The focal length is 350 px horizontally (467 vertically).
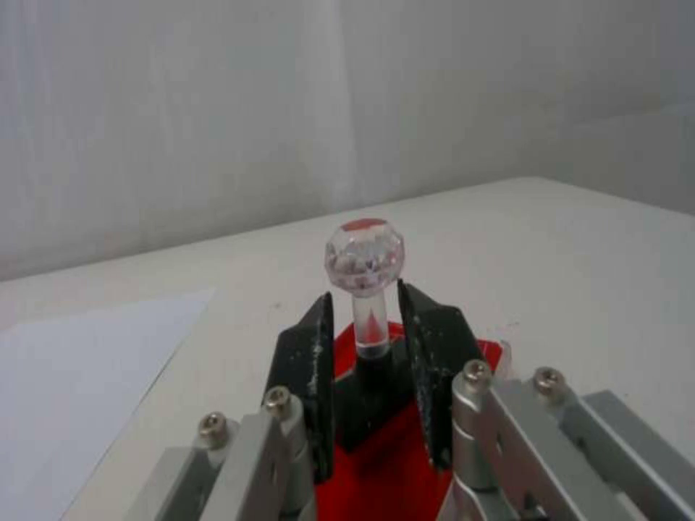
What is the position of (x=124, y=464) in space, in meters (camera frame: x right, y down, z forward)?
(-0.115, 0.078, 0.180)

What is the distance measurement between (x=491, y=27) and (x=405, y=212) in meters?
0.226

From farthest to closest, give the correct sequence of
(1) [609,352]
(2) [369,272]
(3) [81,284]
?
(3) [81,284] > (1) [609,352] > (2) [369,272]

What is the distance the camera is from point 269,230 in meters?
0.513

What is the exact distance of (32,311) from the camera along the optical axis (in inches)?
15.31

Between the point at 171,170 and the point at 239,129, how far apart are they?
0.365ft

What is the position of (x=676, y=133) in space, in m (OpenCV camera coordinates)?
(0.490, -0.145, 0.519)

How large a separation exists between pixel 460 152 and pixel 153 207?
18.29 inches

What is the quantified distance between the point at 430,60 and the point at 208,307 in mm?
382

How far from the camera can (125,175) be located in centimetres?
51.4

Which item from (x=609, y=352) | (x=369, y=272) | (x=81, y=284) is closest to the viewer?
(x=369, y=272)

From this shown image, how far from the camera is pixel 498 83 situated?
0.500 metres

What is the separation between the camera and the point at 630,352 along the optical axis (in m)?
0.194

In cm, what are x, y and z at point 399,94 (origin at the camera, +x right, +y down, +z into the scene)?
(7.3, -18.0, 49.9)

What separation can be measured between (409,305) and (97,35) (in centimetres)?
54.9

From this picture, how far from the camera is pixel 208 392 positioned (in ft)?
0.728

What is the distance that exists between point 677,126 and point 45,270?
973 mm

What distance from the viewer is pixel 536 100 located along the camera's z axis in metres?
0.508

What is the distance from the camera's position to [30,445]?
0.203 m

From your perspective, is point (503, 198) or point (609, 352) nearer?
point (609, 352)

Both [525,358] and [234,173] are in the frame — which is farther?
[234,173]

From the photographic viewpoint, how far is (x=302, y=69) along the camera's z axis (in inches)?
19.11
